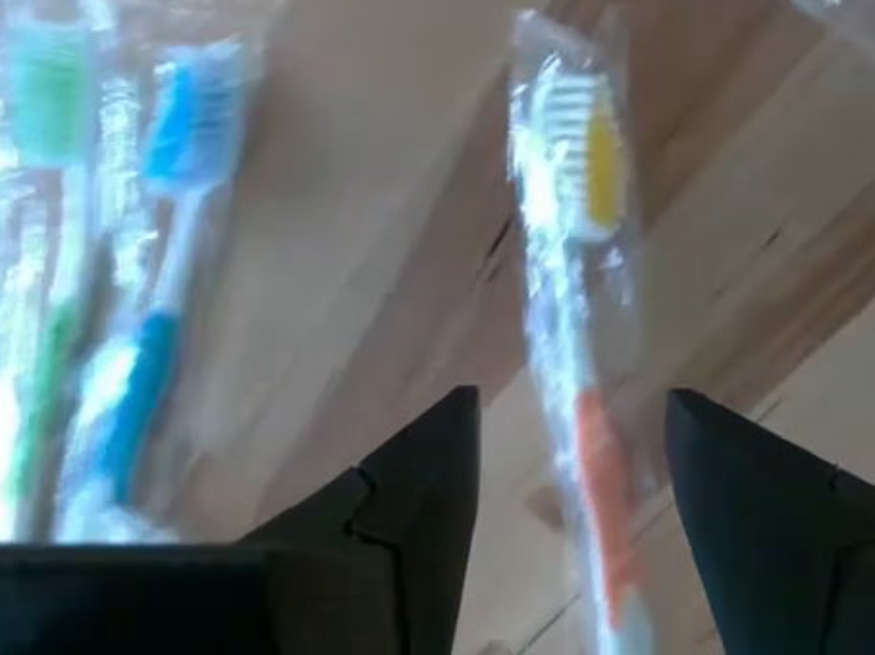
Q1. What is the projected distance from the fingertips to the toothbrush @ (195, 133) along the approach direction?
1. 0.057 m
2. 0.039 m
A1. 2. 0.039 m

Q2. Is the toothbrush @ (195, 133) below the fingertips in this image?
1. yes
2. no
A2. 2. no

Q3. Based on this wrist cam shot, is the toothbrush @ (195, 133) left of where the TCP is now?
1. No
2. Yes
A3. 2. Yes

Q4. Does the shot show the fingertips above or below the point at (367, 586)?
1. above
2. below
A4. 1. above

